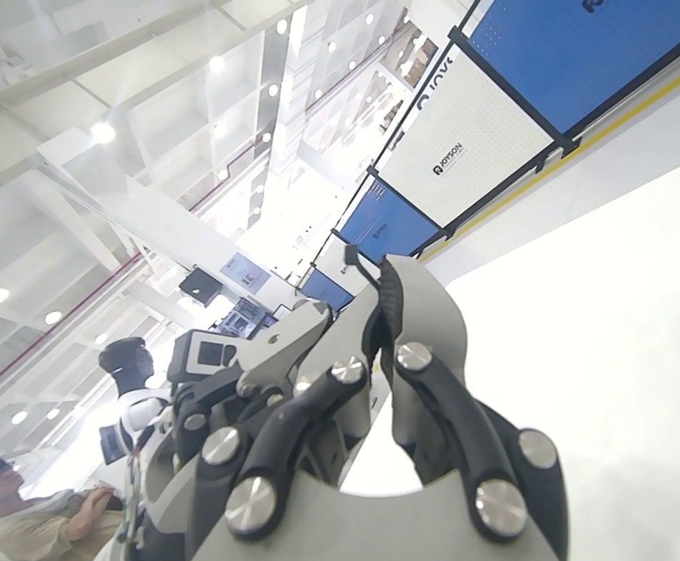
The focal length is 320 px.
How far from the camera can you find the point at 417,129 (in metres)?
2.317

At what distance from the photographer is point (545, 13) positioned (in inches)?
56.38

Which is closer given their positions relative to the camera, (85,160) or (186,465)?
(186,465)

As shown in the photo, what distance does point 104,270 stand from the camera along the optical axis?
4832 mm

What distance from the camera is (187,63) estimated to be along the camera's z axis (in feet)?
11.193

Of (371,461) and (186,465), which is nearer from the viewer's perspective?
(186,465)

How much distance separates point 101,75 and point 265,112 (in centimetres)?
248.1

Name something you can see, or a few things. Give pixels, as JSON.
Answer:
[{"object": "zip tie", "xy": [353, 255]}]

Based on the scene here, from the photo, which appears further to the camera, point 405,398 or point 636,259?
point 636,259

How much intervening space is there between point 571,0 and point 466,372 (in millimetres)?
1975

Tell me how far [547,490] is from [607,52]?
222.9 centimetres

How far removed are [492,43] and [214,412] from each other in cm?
226.4

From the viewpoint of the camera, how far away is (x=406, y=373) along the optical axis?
80mm

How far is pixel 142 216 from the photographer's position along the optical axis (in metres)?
3.542

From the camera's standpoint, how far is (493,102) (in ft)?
6.131

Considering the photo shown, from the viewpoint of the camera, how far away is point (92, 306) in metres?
4.690

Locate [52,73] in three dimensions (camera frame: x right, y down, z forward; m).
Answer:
(-2.147, -1.606, 2.978)

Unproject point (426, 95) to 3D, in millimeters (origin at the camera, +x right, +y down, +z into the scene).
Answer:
(606, -1274, 2096)
